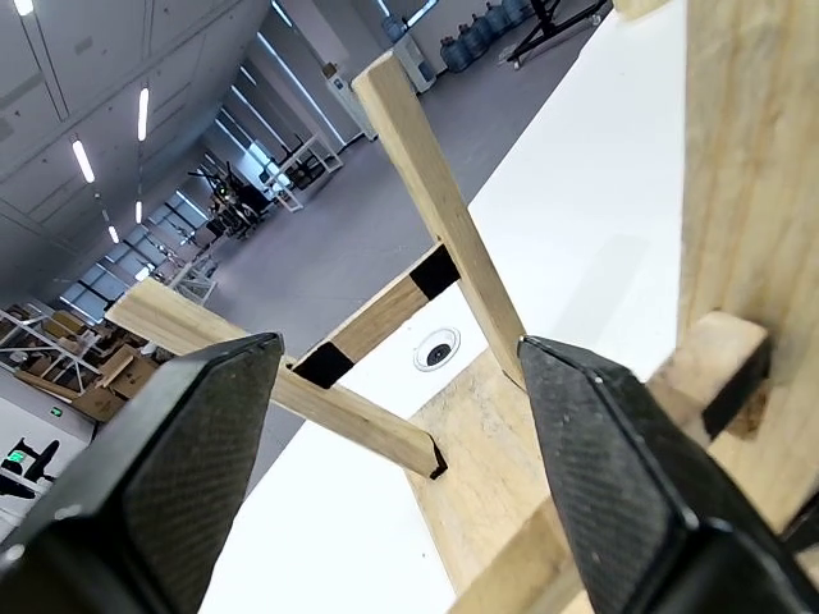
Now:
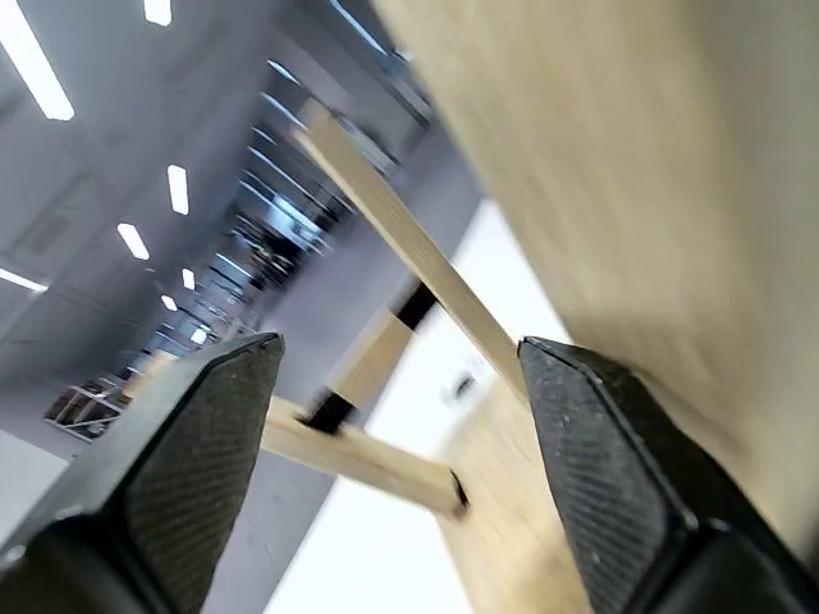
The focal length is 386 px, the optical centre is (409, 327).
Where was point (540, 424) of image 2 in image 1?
on the gripper
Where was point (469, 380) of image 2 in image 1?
[448, 351]
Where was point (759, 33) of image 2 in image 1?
out of view
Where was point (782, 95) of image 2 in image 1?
out of view
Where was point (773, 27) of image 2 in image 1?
out of view
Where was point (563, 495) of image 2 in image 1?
on the gripper
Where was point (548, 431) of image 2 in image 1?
on the gripper
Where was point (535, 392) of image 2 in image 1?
on the gripper
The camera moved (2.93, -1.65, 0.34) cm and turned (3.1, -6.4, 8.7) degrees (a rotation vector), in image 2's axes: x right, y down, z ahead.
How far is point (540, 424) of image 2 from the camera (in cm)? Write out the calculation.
Same point in image 1: it moves with the camera, so can't triangulate
Depth by eye ≈ 8.6 cm
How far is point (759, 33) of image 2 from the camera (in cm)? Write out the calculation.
Same point in image 1: out of view, so can't triangulate
Depth by eye ≈ 4.2 cm
